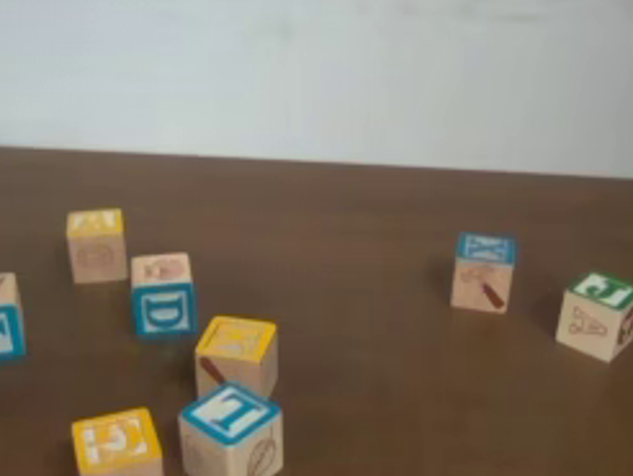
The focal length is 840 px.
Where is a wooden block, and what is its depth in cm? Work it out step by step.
Location: (232, 446)
Edges: (186, 407), (277, 471)
Apparent span = √((277 − 186)² + (471 − 407)²) = 111 px
True span ≈ 4.6 cm
Depth = focal length × true span ÷ apparent span = 840 × 4.6 ÷ 111 = 34.8 cm
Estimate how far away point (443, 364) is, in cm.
42.1
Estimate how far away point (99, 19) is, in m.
0.600
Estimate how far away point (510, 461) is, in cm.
36.1
